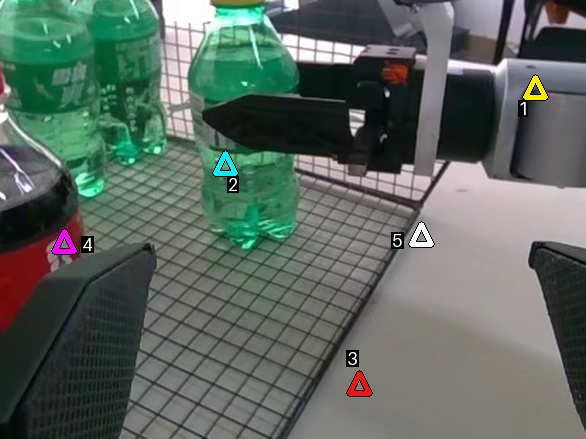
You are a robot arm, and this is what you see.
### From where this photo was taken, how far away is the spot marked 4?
It's roughly 20.1 cm from the lens.

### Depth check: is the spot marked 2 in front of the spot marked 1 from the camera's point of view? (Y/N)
N

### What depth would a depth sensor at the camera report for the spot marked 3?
Roughly 26.5 cm from the viewpoint.

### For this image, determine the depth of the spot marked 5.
The camera is 36.9 cm from the spot marked 5.

